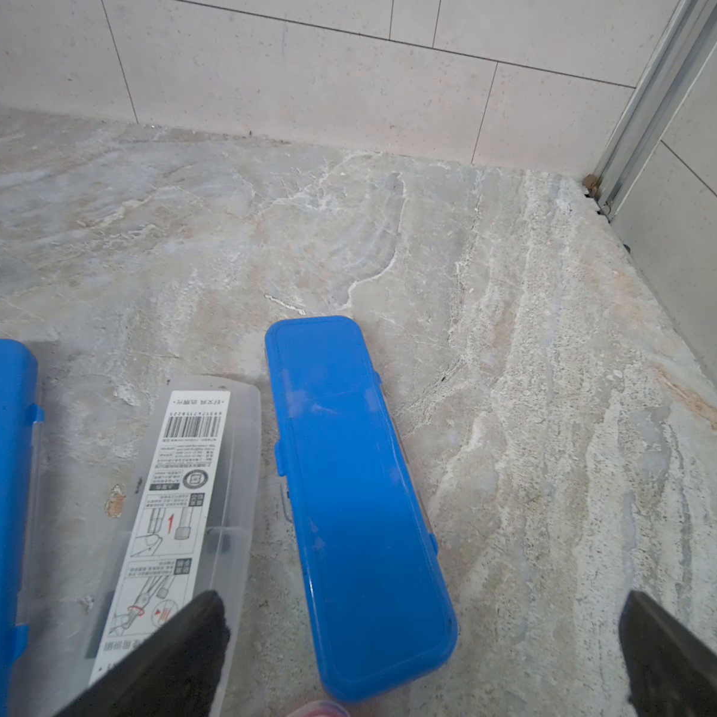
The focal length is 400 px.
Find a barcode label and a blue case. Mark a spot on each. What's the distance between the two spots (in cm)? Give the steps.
Barcode label: at (183, 426), depth ≈ 17.1 cm
Blue case: at (382, 616), depth ≈ 14.7 cm
Offset in the image plane ≈ 10.7 cm
Depth offset = 17.1 - 14.7 = 2.4 cm
Straight-line distance = √(offset in the image plane² + depth offset²) = √(10.7² + 2.4²) = 11.0 cm
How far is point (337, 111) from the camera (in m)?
0.366
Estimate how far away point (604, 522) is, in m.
0.199
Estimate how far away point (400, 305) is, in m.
0.264
